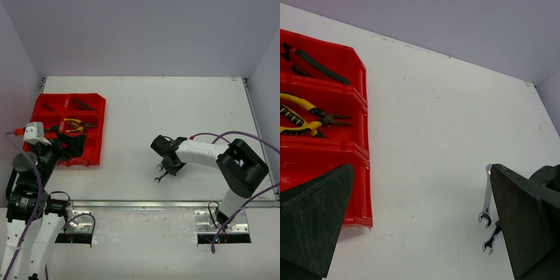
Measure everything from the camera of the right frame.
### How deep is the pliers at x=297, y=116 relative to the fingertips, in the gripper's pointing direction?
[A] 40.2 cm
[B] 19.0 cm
[B] 19.0 cm

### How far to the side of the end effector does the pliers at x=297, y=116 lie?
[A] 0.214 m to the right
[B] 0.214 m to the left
[B] 0.214 m to the left

